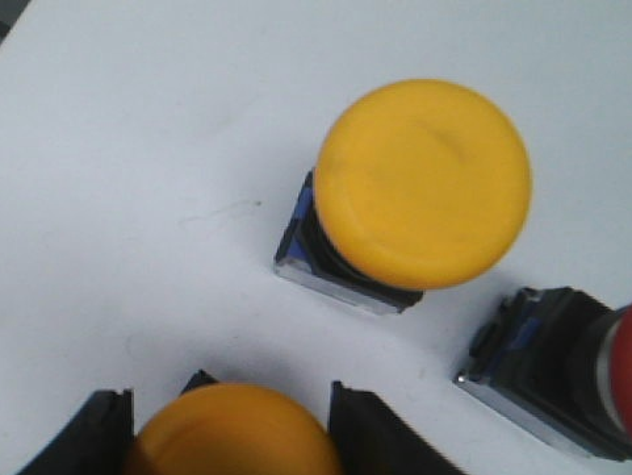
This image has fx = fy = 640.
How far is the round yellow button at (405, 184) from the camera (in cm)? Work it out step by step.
Real span ≈ 3.8 cm
Opposite edges: (314, 184), (530, 184)
Span in pixels = 530 - 314 = 216 px
Distance from the camera = focal length × real span / span in pixels = 640 × 3.8 / 216 = 11.3 cm
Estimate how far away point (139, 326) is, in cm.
18.5
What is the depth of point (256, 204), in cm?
18.9
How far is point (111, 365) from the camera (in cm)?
18.3
